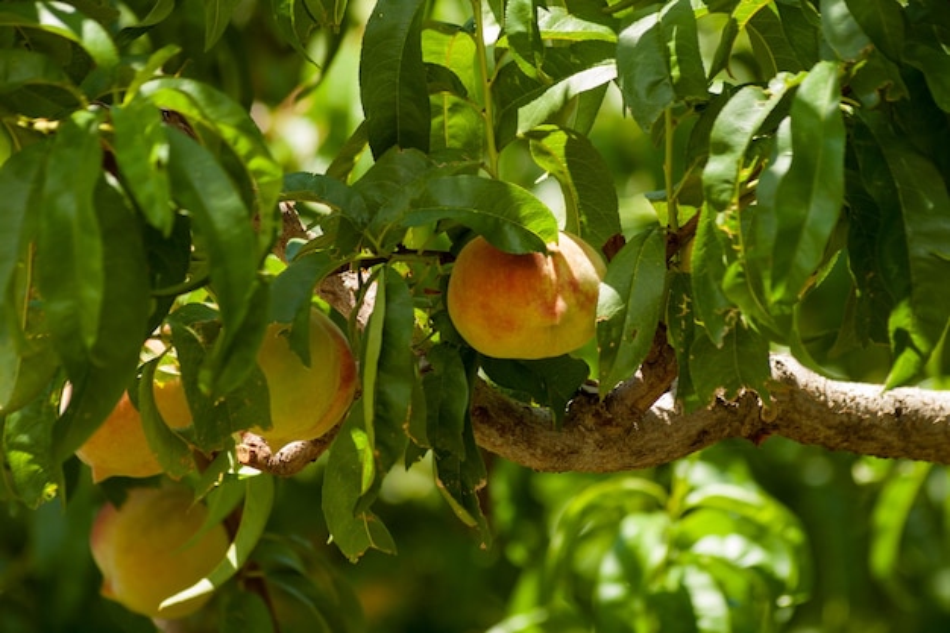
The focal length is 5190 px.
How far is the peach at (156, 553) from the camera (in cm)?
240.3
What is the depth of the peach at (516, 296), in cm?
203.8
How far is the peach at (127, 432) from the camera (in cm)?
220.0
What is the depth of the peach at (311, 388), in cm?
206.6
